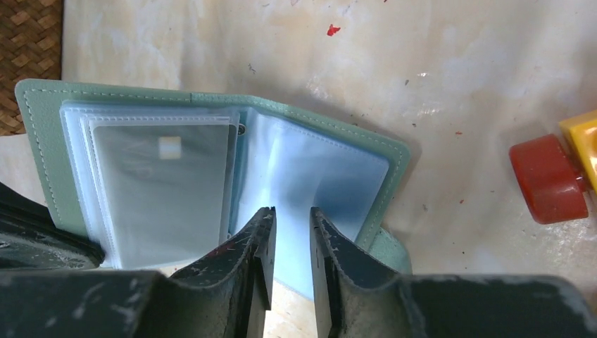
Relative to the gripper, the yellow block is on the right.
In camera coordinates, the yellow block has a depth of 8.0 cm.
